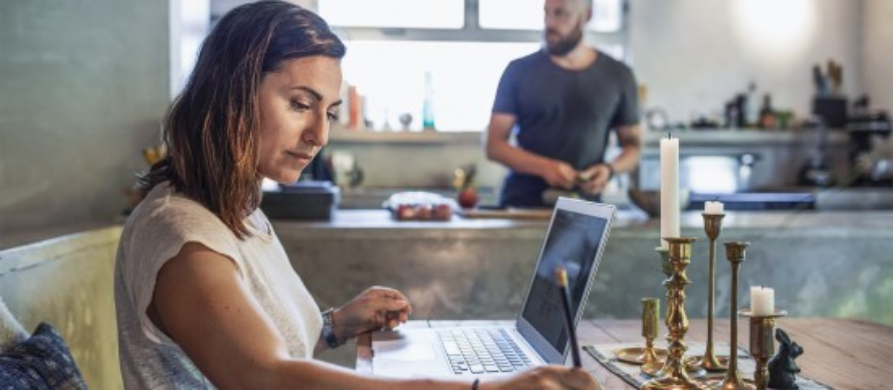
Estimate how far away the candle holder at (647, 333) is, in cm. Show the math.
Edges: (642, 298), (641, 365)
Actual span ≈ 10.6 cm
Span in pixels = √((642 − 641)² + (365 − 298)²) = 67 px
Focal length ≈ 880 px
Depth = focal length × actual span / span in pixels = 880 × 10.6 / 67 = 139.2 cm
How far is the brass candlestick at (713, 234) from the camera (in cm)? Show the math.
Edges: (713, 201), (713, 370)
Actual span ≈ 24.0 cm
Span in pixels = 370 − 201 = 169 px
Depth = focal length × actual span / span in pixels = 880 × 24.0 / 169 = 125.0 cm
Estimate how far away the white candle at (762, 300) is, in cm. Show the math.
Edges: (760, 286), (760, 315)
Actual span ≈ 3.9 cm
Span in pixels = 315 − 286 = 29 px
Depth = focal length × actual span / span in pixels = 880 × 3.9 / 29 = 118.3 cm
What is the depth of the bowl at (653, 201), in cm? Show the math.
Edges: (629, 198), (689, 198)
Actual span ≈ 21.2 cm
Span in pixels = 689 − 629 = 60 px
Depth = focal length × actual span / span in pixels = 880 × 21.2 / 60 = 310.9 cm
